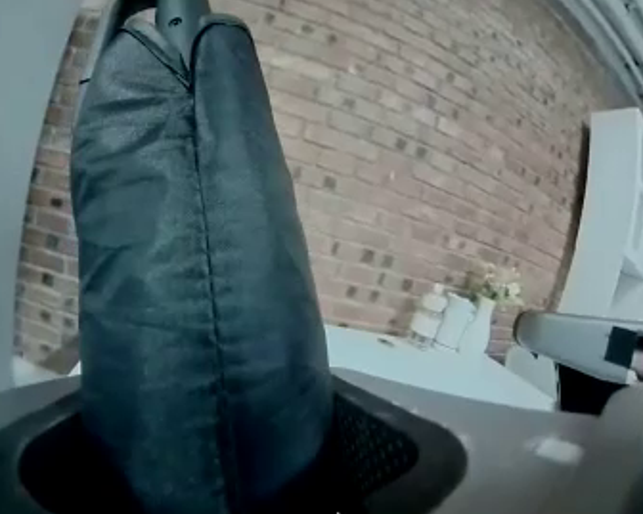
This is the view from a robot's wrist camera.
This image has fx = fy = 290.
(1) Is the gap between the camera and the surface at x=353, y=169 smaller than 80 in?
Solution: yes
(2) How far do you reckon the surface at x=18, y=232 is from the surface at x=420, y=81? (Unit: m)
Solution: Looks like 1.262 m.
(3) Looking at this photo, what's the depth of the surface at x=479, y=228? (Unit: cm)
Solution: That's 107.4 cm.
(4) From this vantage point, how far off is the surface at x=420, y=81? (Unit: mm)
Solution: 861 mm.
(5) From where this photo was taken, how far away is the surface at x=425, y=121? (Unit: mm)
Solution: Roughly 896 mm from the viewpoint.
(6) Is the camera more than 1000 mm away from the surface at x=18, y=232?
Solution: no
